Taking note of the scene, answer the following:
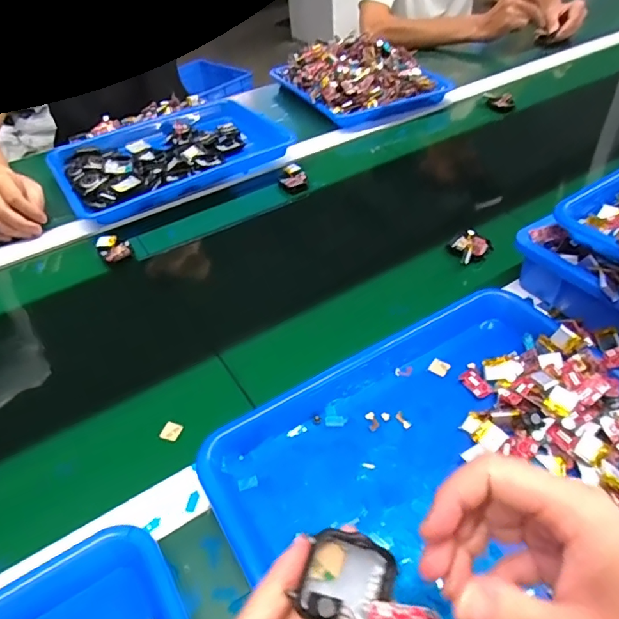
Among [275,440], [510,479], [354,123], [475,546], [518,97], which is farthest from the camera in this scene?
[518,97]

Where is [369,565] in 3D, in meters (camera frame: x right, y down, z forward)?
(0.028, 0.117, 0.223)

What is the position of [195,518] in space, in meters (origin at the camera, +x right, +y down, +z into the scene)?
(-0.084, 0.155, 0.360)

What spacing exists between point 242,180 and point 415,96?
0.333 meters

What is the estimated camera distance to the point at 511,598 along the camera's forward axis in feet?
0.612

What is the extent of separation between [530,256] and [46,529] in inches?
24.39

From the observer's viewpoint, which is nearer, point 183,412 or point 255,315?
point 183,412

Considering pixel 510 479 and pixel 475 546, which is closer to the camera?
pixel 510 479

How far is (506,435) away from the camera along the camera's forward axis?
37.6cm

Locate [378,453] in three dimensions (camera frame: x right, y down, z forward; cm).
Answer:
(5.4, 11.3, 38.1)

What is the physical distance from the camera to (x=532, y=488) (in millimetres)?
208

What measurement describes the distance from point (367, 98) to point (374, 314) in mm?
386

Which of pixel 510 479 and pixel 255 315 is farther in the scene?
pixel 255 315

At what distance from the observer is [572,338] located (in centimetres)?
42.0

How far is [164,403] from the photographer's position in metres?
0.664

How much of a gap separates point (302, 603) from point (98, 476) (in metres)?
0.489

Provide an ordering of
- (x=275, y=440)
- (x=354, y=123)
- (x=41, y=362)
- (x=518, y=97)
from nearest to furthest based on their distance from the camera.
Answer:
(x=275, y=440) → (x=41, y=362) → (x=354, y=123) → (x=518, y=97)

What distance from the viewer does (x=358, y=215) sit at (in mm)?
1509

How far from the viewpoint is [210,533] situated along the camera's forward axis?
0.352m

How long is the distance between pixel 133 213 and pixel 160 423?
284mm

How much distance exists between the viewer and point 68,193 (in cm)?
65.0

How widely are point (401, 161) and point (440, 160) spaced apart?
11.2cm
